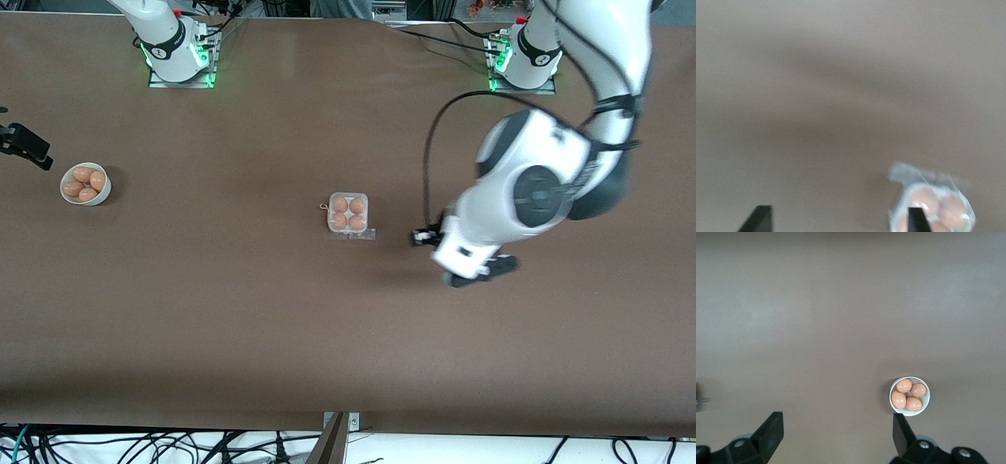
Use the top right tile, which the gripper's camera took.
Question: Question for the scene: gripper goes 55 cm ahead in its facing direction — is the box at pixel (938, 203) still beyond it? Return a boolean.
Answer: false

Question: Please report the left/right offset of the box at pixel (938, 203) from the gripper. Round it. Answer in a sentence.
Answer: The side offset from the fingertips to the box at pixel (938, 203) works out to 12 cm right.

